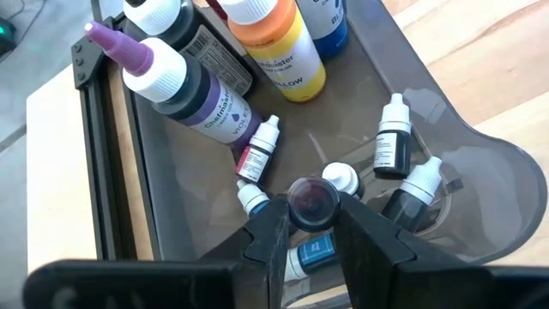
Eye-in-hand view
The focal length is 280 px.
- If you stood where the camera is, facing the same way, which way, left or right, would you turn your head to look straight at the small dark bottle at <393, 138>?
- right
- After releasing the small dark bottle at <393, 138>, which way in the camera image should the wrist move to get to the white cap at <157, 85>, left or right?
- left
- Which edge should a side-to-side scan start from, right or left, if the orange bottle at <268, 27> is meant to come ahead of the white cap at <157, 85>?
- right
